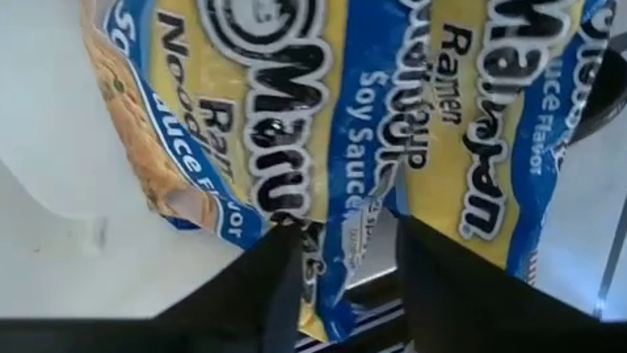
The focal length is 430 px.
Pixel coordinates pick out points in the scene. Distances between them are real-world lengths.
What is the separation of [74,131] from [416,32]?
140 millimetres

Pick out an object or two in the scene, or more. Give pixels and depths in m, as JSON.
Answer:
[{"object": "blue packet", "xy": [412, 80], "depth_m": 0.078}]

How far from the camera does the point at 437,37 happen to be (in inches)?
3.48

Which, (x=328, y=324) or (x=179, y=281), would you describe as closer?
(x=328, y=324)

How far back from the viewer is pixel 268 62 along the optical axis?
2.94 inches

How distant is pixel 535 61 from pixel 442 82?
0.063 ft

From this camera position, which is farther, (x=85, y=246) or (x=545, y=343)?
(x=85, y=246)

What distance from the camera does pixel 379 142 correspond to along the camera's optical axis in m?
0.086

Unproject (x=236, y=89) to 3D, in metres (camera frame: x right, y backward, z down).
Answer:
(-0.015, -0.079, -0.016)

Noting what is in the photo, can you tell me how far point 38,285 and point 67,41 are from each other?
12.3 cm

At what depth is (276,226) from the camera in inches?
3.77

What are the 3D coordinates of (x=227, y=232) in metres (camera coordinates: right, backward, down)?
(-0.025, -0.124, 0.016)

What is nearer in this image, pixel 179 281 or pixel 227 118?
pixel 227 118

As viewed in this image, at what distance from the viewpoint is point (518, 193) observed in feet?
0.340

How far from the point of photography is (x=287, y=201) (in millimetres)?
93

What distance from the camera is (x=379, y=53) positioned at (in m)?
0.074

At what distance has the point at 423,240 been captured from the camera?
8.8cm

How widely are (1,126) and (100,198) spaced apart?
4.5 centimetres
